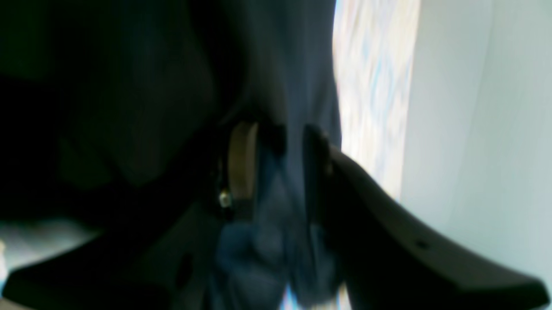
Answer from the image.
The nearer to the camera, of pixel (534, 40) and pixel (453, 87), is pixel (534, 40).
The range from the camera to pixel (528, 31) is 0.292 metres.
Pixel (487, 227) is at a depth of 0.414 metres.
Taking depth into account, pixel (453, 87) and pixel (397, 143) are 0.117 metres apart.
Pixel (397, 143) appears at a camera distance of 0.409 metres.
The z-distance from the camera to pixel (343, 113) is 0.227 metres.
